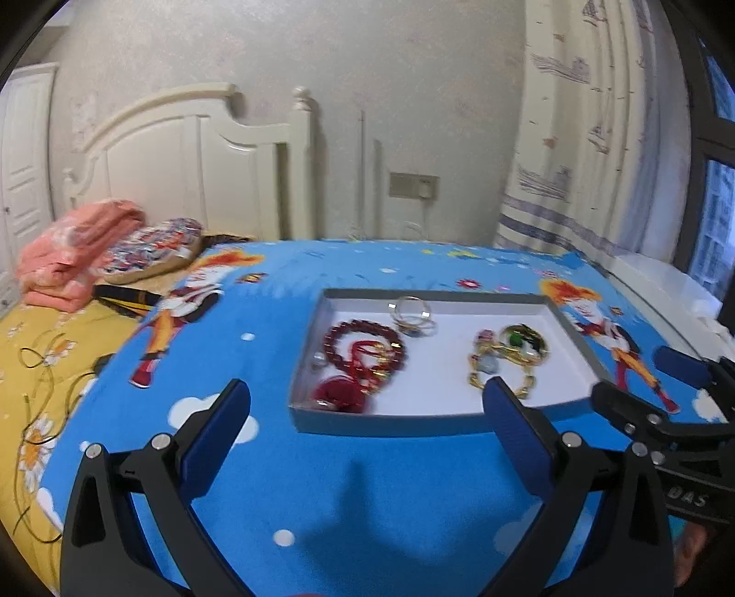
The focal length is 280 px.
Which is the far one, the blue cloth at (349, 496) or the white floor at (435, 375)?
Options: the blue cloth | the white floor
the white floor
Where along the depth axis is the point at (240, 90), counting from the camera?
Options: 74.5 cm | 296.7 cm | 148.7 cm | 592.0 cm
74.5 cm
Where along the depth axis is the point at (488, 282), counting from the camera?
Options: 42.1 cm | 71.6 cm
42.1 cm
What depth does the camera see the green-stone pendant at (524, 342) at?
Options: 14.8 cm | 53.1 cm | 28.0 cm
28.0 cm
